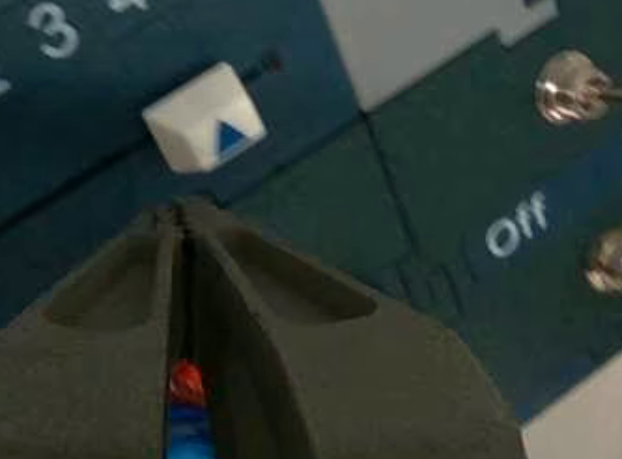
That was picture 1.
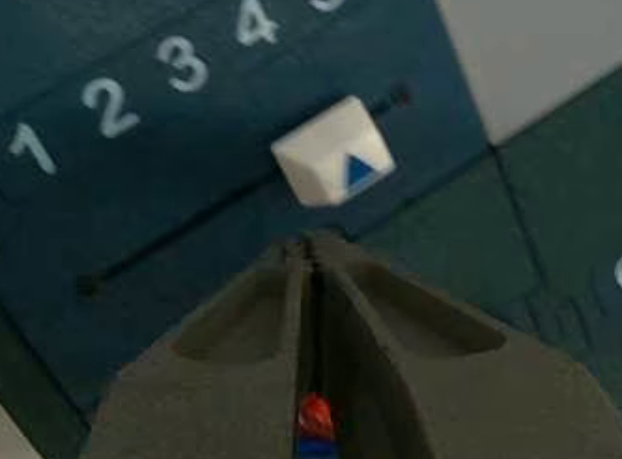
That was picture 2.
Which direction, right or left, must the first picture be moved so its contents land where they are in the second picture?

Right.

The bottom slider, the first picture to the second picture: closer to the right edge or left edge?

Right edge.

